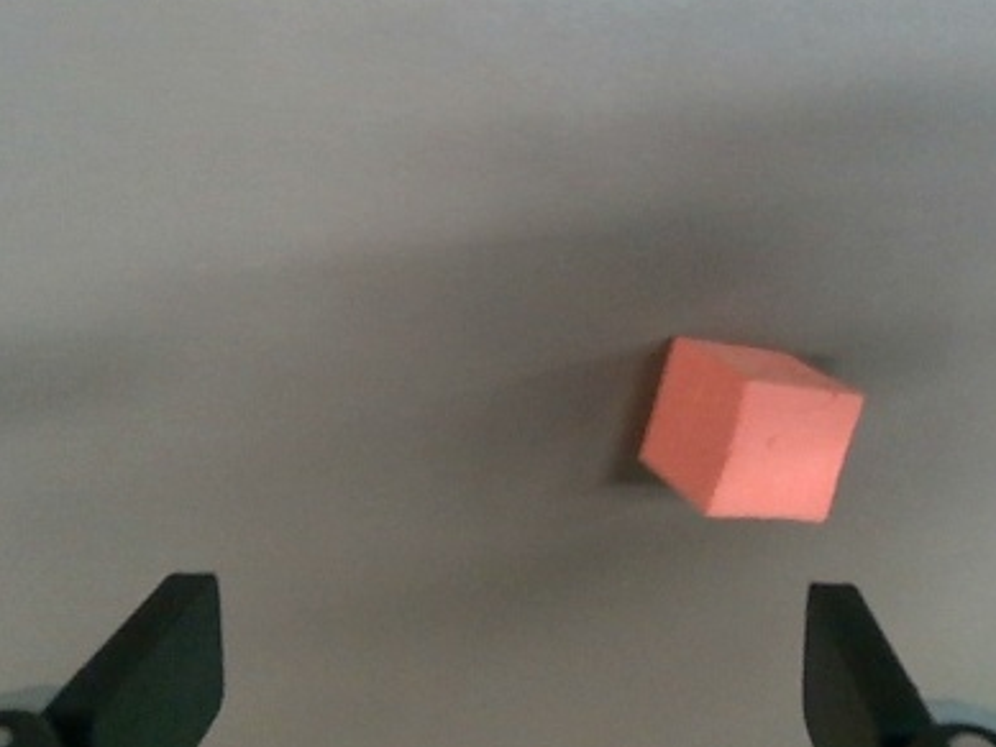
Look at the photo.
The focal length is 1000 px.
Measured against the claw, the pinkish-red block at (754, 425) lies right.
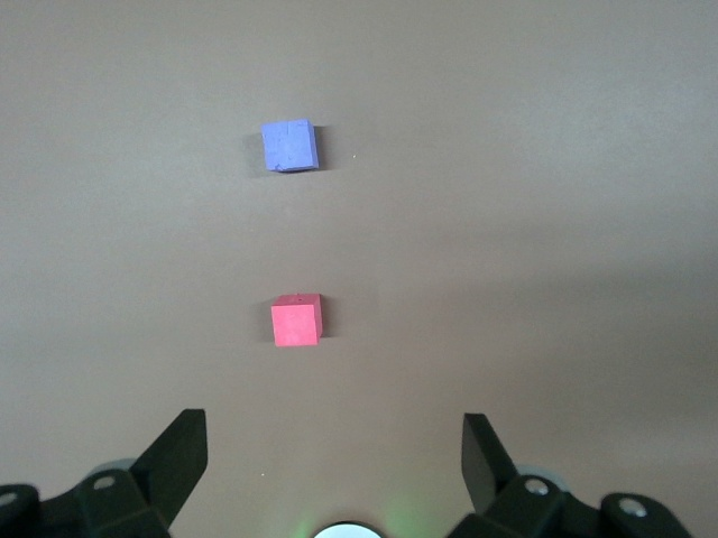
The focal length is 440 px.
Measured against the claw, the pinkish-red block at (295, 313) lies left.
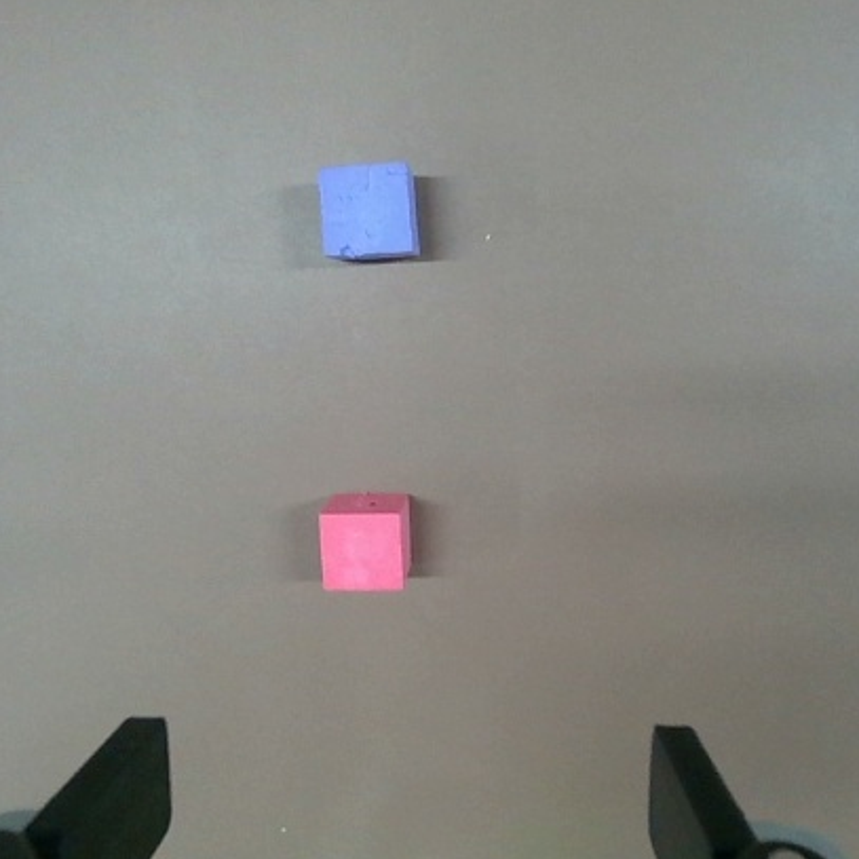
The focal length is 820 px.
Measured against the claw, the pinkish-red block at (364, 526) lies left.
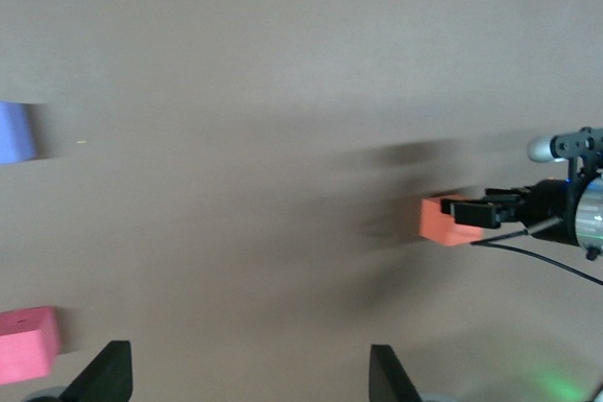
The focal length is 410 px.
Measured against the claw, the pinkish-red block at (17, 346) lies left.
